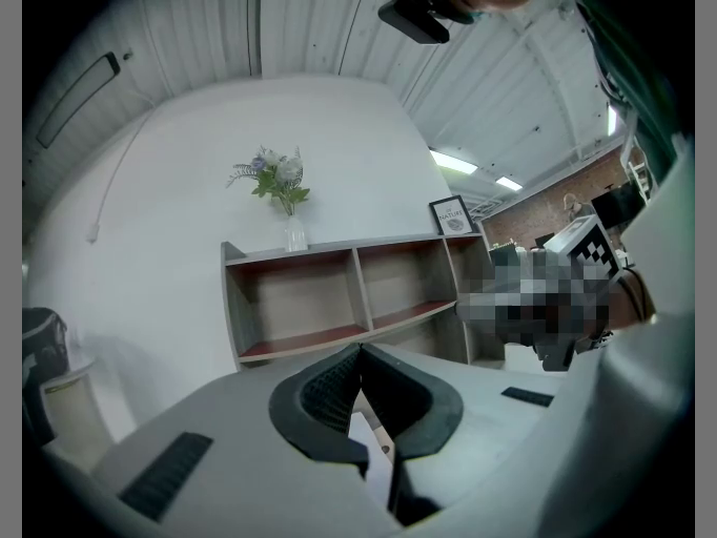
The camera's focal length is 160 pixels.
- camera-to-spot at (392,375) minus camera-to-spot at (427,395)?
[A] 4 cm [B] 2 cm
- B
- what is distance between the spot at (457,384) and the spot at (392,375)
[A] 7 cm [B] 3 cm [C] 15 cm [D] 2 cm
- B
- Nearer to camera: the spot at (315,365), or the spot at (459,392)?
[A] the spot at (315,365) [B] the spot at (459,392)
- B
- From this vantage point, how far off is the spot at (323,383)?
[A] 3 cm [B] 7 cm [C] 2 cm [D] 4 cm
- B
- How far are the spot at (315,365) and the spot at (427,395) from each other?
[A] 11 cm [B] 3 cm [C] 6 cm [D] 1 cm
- C
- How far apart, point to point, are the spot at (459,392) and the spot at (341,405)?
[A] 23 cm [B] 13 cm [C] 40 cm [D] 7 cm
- D
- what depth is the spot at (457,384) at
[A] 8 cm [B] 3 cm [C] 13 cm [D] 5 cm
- D
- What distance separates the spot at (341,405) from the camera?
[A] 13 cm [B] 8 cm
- B
